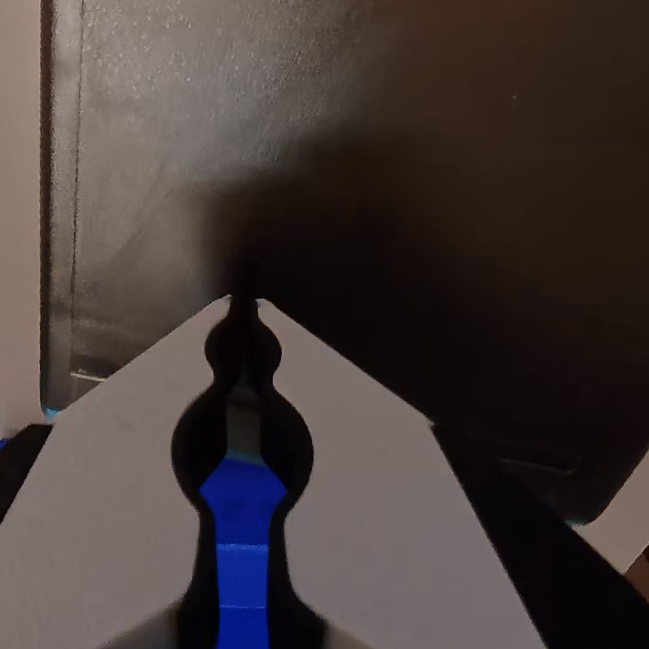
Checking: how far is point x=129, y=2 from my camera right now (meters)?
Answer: I'd say 0.120 m.
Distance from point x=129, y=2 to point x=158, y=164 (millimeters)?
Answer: About 30 mm.
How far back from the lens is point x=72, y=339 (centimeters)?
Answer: Roughly 15.5 cm.
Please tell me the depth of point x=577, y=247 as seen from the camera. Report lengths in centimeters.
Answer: 14.7 cm or so.
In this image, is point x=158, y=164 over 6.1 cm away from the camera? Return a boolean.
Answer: true
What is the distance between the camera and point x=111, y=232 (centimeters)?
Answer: 14.2 cm, roughly.
